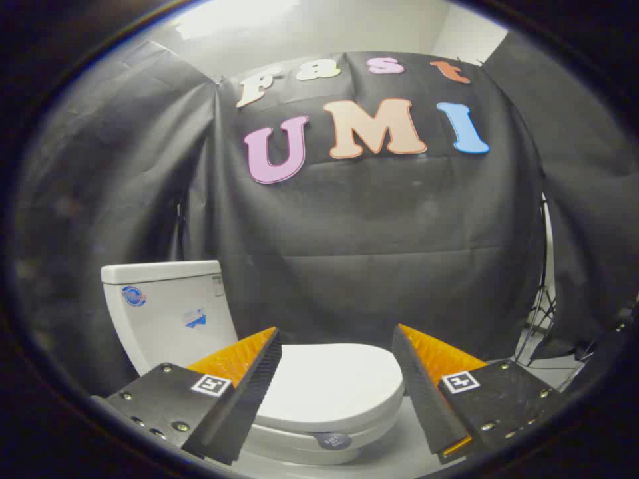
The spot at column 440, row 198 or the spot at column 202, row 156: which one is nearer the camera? The spot at column 440, row 198
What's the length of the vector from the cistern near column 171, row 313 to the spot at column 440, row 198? 873 millimetres
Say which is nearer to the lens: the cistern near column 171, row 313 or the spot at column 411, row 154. The cistern near column 171, row 313
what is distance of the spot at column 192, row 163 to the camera 847 millimetres
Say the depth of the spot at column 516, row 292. 540 millimetres
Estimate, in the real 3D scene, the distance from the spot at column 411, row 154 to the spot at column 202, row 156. 934 millimetres
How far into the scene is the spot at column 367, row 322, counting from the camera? 687 millimetres
